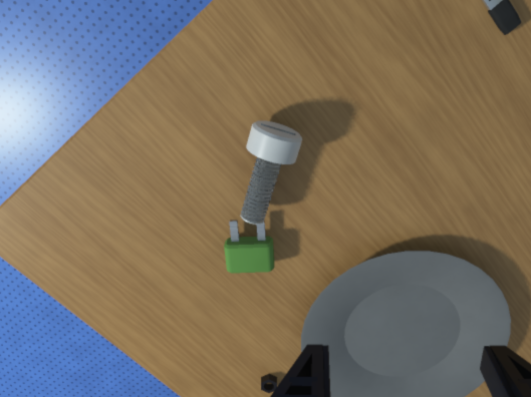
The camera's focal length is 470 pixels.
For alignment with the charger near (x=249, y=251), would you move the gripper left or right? left
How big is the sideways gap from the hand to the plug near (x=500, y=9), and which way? right by 9.6 cm
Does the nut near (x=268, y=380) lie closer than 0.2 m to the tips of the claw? no
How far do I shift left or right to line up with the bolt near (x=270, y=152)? left by 6.0 cm
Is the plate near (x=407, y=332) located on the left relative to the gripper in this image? no
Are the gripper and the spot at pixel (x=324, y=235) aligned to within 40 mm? no
